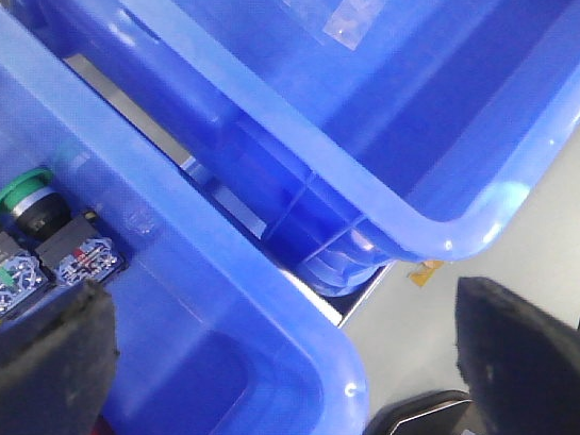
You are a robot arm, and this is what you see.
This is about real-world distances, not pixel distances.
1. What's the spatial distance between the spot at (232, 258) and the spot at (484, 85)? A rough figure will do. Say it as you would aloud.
Three hundred sixteen millimetres
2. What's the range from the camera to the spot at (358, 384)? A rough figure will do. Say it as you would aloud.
One hundred seventy-nine millimetres
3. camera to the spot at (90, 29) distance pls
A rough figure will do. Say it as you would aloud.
Two hundred twenty-six millimetres
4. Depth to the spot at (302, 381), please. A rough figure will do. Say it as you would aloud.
Two hundred two millimetres
